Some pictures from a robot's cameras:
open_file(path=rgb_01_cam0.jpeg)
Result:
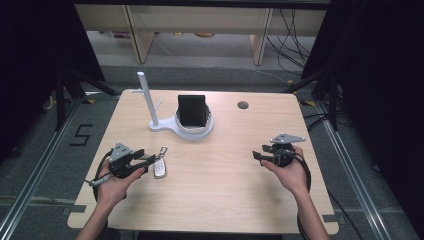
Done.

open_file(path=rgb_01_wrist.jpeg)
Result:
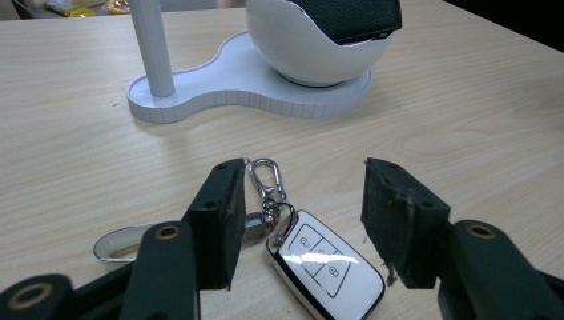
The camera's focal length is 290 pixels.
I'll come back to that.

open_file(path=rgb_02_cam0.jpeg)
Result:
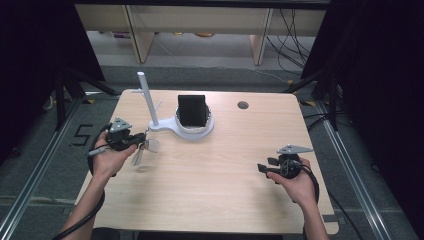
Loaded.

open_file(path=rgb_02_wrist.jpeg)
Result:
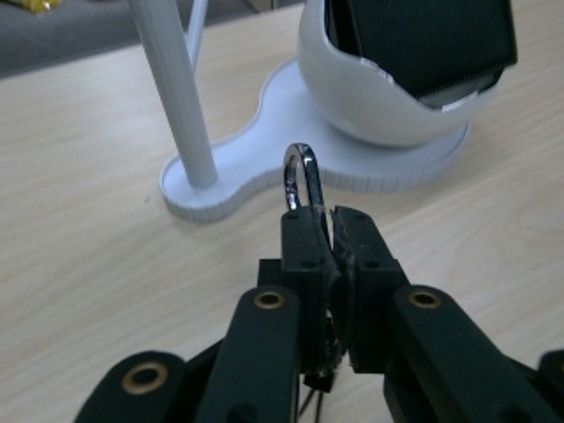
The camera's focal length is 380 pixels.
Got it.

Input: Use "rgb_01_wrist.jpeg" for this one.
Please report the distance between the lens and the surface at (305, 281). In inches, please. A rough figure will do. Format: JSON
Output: {"result_in": 6}
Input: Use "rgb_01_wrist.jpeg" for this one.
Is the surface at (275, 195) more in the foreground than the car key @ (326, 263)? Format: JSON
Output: {"result": false}
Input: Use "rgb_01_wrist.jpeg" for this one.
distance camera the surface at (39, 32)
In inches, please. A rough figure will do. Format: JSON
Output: {"result_in": 12}
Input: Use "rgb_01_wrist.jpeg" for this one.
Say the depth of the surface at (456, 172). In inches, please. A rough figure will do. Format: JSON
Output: {"result_in": 9}
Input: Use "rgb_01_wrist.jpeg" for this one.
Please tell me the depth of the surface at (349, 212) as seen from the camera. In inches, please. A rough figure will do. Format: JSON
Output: {"result_in": 8}
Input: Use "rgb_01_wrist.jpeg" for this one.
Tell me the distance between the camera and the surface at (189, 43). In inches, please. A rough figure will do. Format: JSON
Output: {"result_in": 13}
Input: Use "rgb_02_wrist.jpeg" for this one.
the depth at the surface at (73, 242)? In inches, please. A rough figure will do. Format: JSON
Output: {"result_in": 10}
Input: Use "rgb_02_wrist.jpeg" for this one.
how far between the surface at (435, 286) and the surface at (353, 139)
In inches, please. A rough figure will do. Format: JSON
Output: {"result_in": 5}
